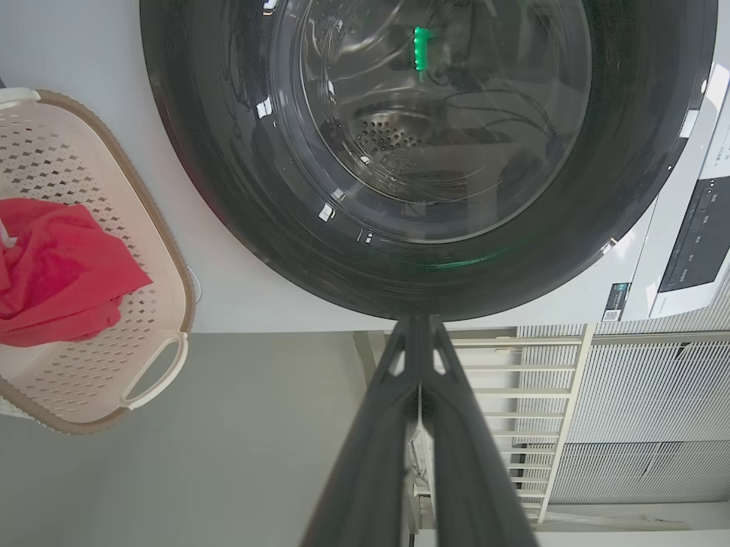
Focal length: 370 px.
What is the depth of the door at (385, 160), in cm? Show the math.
Real size ~ 46.1 cm
Opposite edges: (182, 160), (674, 160)
Apparent size = 674 - 182 = 492 px
Distance from the camera = focal length * real size / apparent size = 370 * 46.1 / 492 = 34.7 cm
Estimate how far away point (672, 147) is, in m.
0.322
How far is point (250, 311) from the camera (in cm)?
51.4
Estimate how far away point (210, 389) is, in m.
0.694
